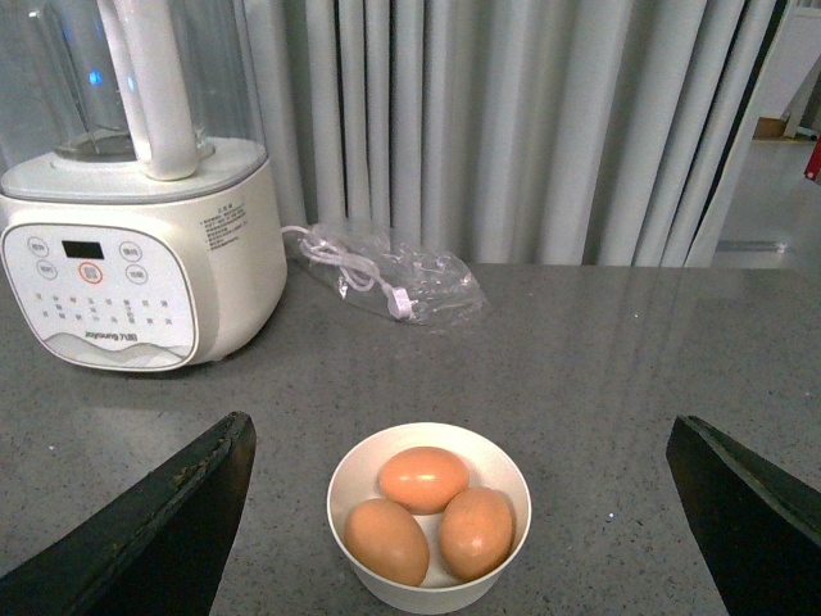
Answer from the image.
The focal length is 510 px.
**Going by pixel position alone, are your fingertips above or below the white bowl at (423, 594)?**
above

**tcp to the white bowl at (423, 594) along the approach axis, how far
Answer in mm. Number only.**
74

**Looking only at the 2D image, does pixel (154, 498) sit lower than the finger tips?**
yes

